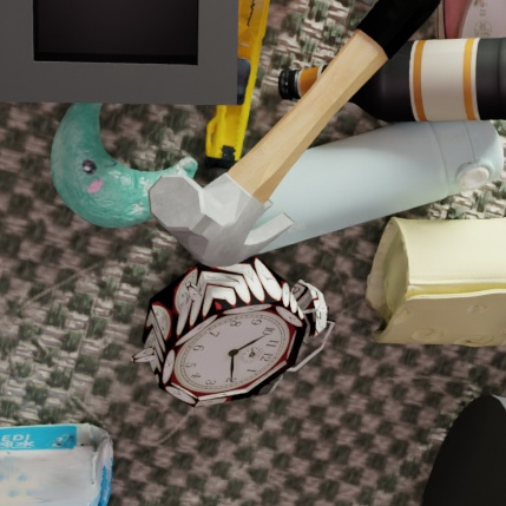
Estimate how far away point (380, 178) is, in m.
0.780
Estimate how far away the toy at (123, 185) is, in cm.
79.4
